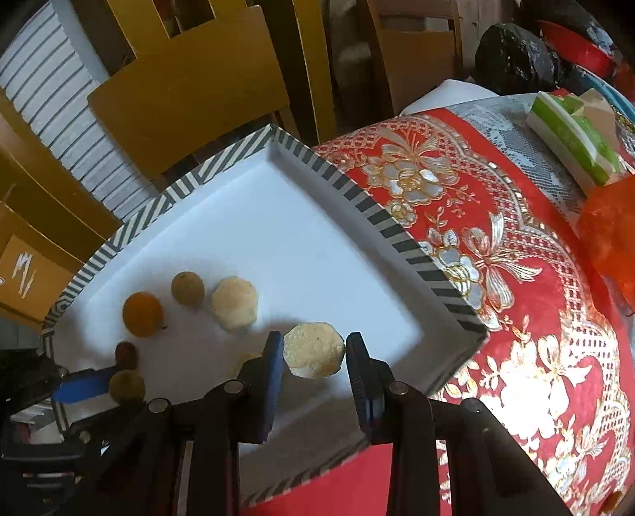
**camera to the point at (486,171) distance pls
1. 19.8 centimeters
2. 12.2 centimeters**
1

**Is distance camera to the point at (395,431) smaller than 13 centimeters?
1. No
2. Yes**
2

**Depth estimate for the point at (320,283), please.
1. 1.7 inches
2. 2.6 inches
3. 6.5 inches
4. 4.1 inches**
3

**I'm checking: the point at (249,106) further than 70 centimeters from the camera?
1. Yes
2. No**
2

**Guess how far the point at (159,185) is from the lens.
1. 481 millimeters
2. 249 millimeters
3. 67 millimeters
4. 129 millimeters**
1

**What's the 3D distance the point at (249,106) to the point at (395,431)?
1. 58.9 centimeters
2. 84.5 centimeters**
1

